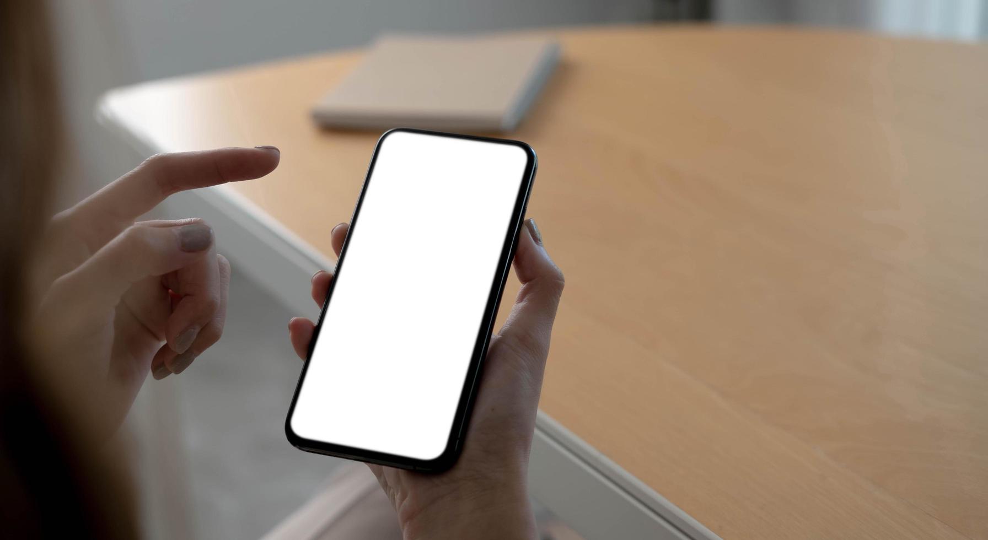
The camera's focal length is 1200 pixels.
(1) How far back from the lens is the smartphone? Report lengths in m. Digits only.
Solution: 0.510
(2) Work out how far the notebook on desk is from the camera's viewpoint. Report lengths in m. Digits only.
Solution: 0.831
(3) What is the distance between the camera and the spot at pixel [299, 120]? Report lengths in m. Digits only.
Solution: 0.821
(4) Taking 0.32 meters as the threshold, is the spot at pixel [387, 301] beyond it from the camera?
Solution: Yes
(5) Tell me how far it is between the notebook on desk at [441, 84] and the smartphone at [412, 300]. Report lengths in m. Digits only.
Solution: 0.351
